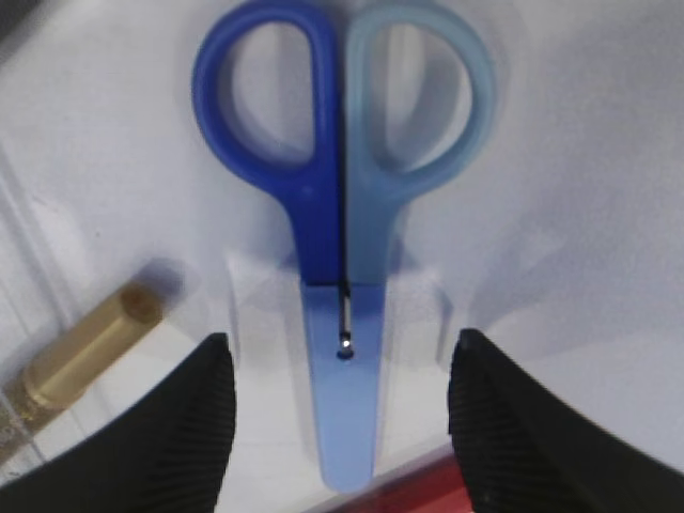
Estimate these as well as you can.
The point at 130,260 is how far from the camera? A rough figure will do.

about 11 cm

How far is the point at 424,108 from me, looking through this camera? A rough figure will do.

about 10 cm

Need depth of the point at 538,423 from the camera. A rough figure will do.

about 8 cm

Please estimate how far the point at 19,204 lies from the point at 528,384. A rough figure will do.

about 11 cm

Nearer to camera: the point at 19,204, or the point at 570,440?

the point at 570,440

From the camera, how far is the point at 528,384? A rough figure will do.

about 9 cm

